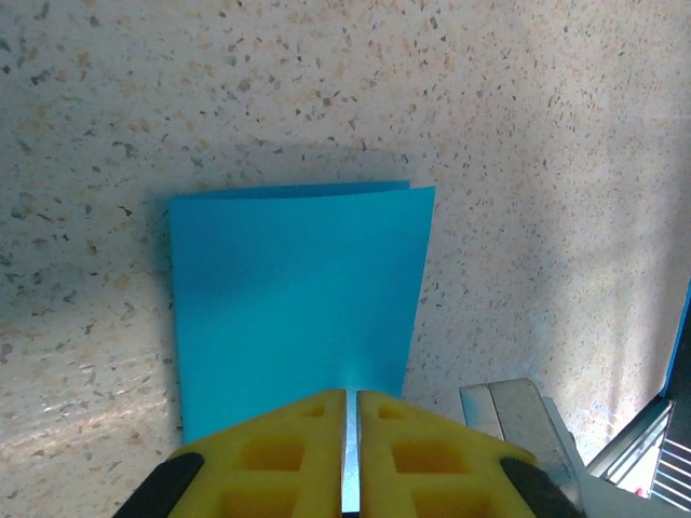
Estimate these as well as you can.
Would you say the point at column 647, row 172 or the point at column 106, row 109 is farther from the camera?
point at column 647, row 172

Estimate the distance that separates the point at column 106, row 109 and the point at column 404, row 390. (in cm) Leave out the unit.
16.2

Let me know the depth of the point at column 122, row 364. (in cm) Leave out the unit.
11.5

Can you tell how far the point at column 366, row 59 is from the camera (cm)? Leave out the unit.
14.3

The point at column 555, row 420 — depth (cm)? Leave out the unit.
11.4

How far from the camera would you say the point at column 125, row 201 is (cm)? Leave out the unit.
10.7

